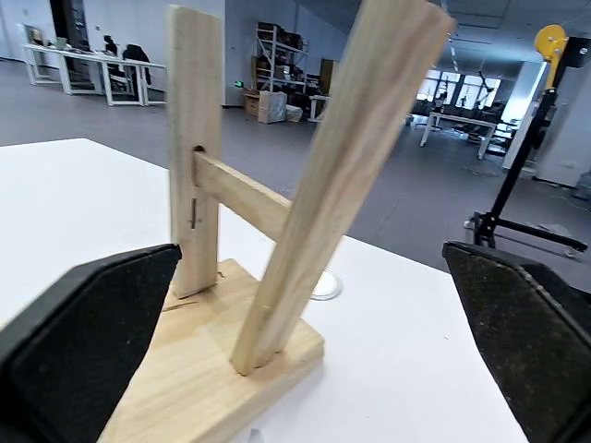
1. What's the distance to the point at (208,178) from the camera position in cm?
20.4 centimetres.
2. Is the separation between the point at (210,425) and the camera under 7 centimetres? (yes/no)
No.
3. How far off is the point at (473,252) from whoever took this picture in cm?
8.2 centimetres.
